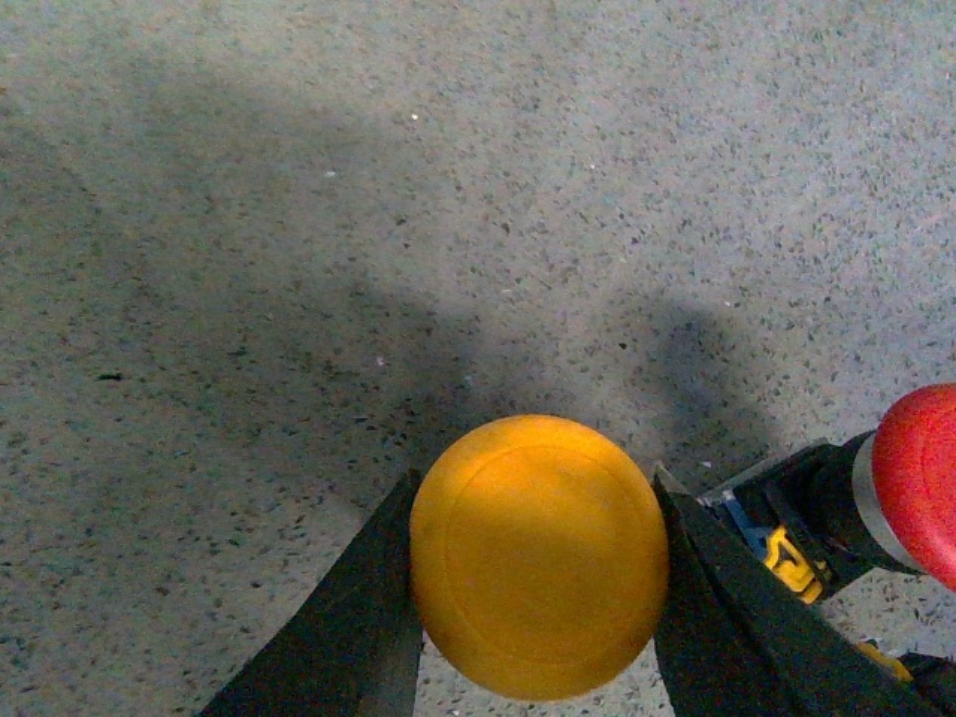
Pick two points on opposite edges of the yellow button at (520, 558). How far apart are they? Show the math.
Real span ≈ 3.6 cm
Opposite edges: (411, 558), (668, 558)
Span in pixels = 668 − 411 = 257 px
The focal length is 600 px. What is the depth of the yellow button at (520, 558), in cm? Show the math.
Depth = focal length × real span / span in pixels = 600 × 3.6 / 257 = 8.4 cm
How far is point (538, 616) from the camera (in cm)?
7.9
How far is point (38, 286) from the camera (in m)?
0.180
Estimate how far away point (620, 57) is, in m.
0.237
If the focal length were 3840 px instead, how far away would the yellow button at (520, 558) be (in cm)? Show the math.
Depth = focal length × real span / span in pixels = 3840 × 3.6 / 257 = 53.8 cm
